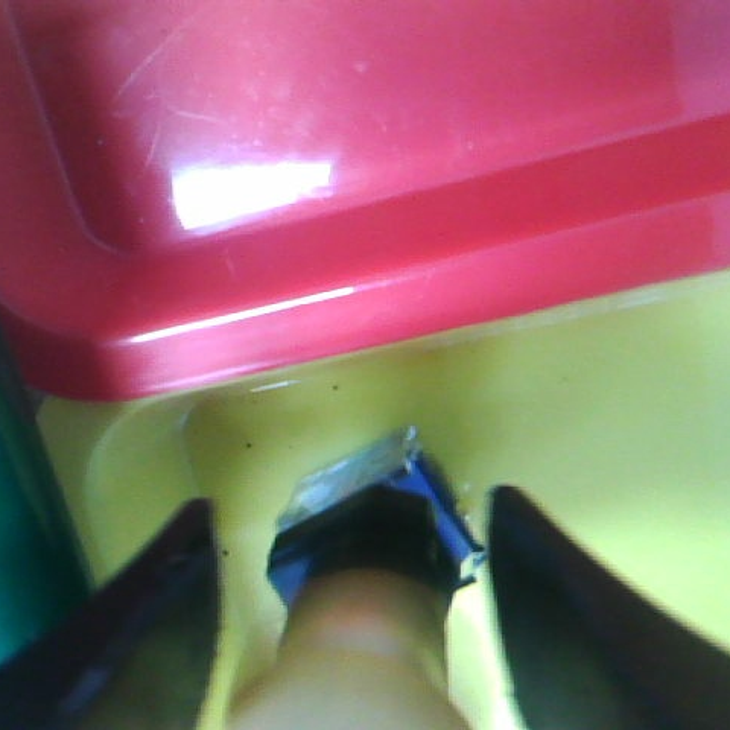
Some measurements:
**Does pointing the jaws straight at the red plastic tray at (x=209, y=190) require an upward or a downward shift in the gripper camera image? Reply in plain English.**
To be aimed dead at the red plastic tray at (x=209, y=190), I should move in my camera view up.

**How far am I from the adjoining yellow plastic tray at (x=662, y=417), measured at the fingertips? Reply in plain English.**
The distance separating the adjoining yellow plastic tray at (x=662, y=417) from the fingertips is 9.4 cm.

**The red plastic tray at (x=209, y=190) — left of the gripper or not?**
Yes.

